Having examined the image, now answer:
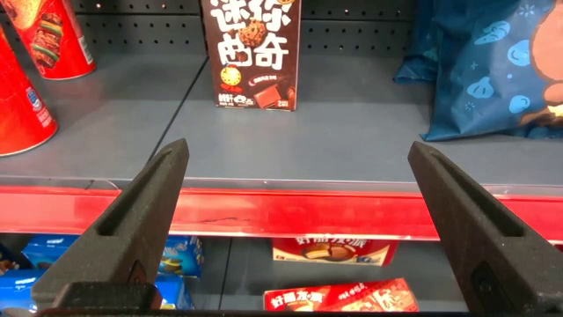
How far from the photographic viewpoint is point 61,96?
354 millimetres

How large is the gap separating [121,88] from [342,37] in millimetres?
329

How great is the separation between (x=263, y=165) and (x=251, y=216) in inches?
1.83

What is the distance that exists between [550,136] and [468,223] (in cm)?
28.9

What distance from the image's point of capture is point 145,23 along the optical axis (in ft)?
1.43

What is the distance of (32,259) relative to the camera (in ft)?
1.68

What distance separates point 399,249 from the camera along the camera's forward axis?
65.4 centimetres

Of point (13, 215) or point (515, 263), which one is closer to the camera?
point (515, 263)

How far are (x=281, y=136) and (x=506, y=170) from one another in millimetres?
201

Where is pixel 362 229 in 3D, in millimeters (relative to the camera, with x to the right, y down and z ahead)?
(67, 58, 237)

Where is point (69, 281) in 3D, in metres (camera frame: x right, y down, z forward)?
(-0.045, 0.026, 0.061)

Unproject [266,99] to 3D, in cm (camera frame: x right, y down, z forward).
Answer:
(-1.6, -6.7, 32.6)

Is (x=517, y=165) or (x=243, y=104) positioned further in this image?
(x=243, y=104)

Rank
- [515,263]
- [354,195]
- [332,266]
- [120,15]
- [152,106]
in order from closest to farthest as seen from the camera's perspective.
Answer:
1. [515,263]
2. [354,195]
3. [152,106]
4. [120,15]
5. [332,266]

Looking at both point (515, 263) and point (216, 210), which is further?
point (216, 210)

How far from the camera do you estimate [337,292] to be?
47.6cm

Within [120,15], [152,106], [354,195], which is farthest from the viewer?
[120,15]

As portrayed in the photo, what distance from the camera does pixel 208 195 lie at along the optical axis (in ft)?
0.75

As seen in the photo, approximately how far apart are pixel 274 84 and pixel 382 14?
0.814ft

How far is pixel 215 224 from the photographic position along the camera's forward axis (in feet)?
0.77

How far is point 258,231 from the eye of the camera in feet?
0.78

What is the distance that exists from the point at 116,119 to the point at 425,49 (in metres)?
0.41

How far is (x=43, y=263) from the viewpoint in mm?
514
